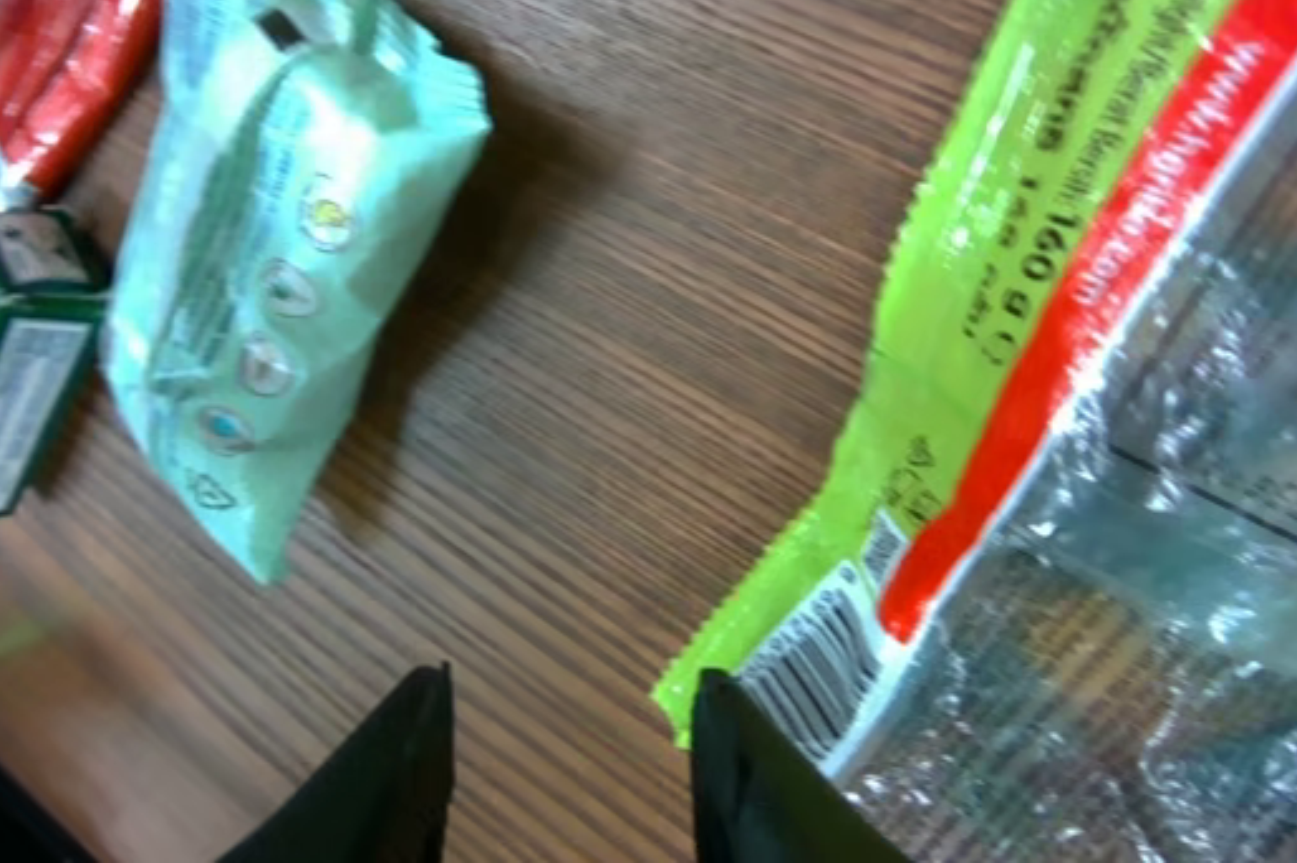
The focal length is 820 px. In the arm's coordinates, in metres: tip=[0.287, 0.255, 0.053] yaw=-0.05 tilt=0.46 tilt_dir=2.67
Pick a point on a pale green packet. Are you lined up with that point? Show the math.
Pale green packet: at (321, 127)
Where the gripper would land: (717, 517)
Error right in the image ≈ -0.058 m
Error up in the image ≈ 0.068 m
Image right, in the arm's axes = (cos(yaw), sin(yaw)) = (cos(-0.05), sin(-0.05)) = (0.999, -0.050)
Image up, in the arm's axes = (-sin(yaw), cos(yaw)) = (0.050, 0.999)
Move = error right × image right + error up × image up = -0.058 × (0.999, -0.050) + 0.068 × (0.050, 0.999) = (-0.055, 0.071) m
New position = tip + move = (0.287, 0.255) + (-0.055, 0.071) = (0.232, 0.326) m
Distance to move = √((-0.055)² + 0.071²) = 0.090 m
Lined up (within 0.02 m)? 0.090 ≥ 0.02, so no
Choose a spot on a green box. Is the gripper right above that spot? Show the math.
Green box: at (18, 304)
Where the gripper would land: (717, 517)
Error right in the image ≈ -0.162 m
Error up in the image ≈ 0.033 m
Image right, in the arm's axes = (cos(yaw), sin(yaw)) = (cos(-0.05), sin(-0.05)) = (0.999, -0.050)
Image up, in the arm's axes = (-sin(yaw), cos(yaw)) = (0.050, 0.999)
Move = error right × image right + error up × image up = -0.162 × (0.999, -0.050) + 0.033 × (0.050, 0.999) = (-0.160, 0.041) m
New position = tip + move = (0.287, 0.255) + (-0.160, 0.041) = (0.127, 0.296) m
Distance to move = √((-0.160)² + 0.041²) = 0.165 m
Lined up (within 0.02 m)? 0.165 ≥ 0.02, so no
